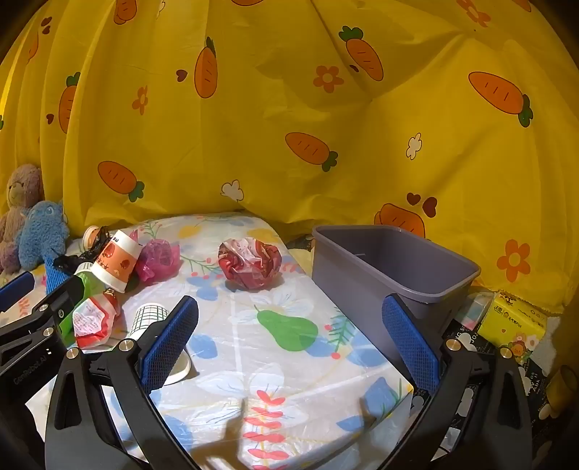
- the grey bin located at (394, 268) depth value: 0.45 metres
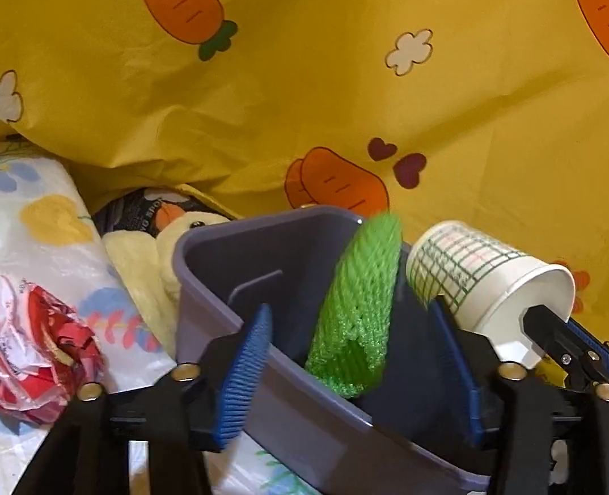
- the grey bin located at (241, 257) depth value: 0.26 metres
